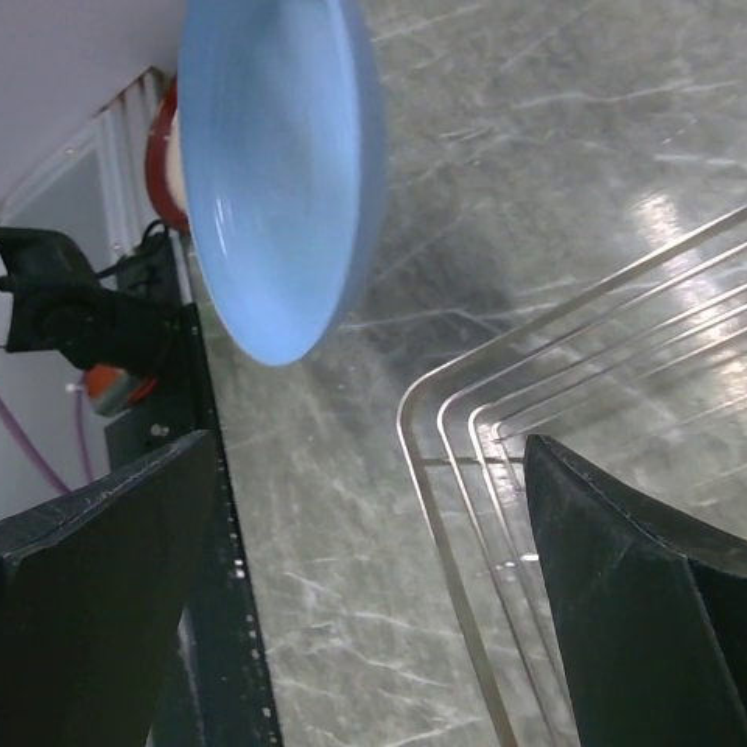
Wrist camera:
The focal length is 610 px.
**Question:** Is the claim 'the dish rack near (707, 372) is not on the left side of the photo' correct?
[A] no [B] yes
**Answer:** B

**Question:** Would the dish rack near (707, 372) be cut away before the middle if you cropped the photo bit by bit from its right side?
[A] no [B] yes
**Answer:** B

